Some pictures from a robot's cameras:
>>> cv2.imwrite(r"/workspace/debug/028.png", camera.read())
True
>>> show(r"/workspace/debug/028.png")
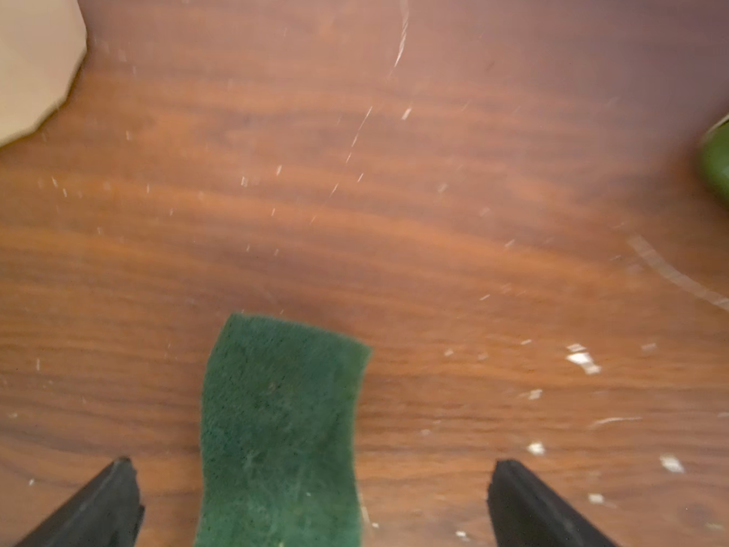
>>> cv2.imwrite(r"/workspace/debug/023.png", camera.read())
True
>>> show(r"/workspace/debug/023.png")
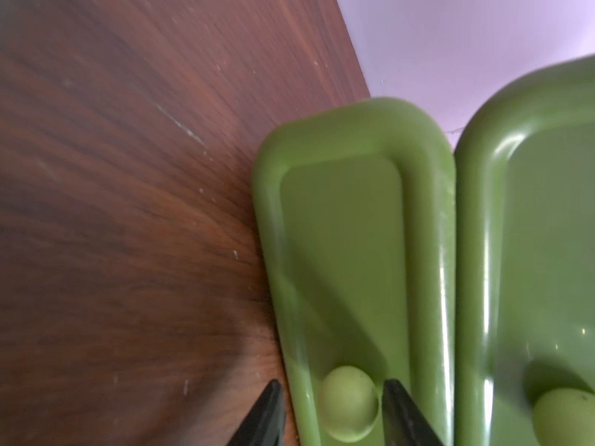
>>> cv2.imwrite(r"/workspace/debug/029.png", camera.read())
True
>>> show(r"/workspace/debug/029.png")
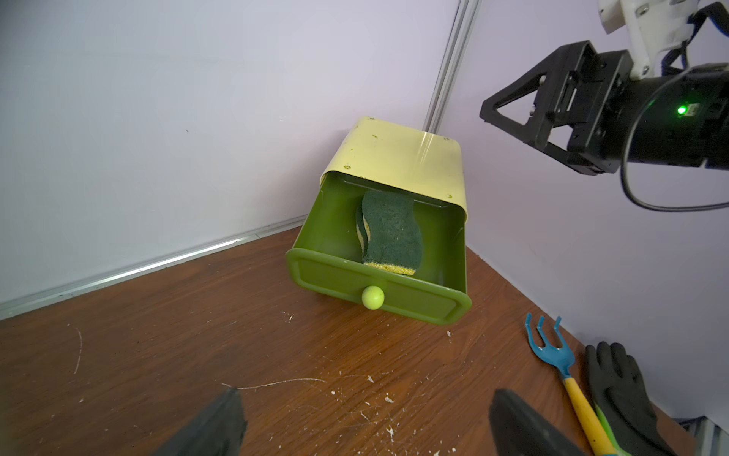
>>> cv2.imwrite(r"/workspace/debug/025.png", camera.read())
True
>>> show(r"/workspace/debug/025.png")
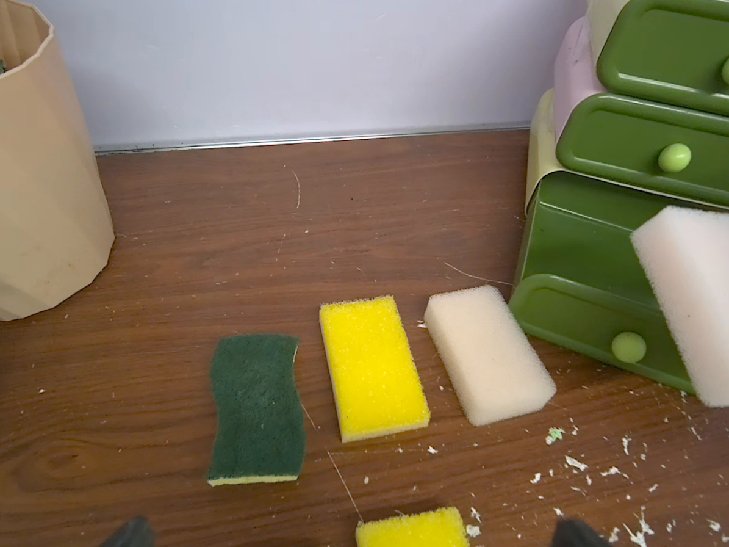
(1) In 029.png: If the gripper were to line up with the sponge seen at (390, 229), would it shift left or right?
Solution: right
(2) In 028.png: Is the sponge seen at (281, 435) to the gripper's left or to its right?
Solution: left
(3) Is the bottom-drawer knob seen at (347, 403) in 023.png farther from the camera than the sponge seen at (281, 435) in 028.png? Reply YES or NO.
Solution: NO
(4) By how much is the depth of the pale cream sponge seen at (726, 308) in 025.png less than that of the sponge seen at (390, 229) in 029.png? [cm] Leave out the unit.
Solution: 8.9
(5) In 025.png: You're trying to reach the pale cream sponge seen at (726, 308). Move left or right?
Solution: right
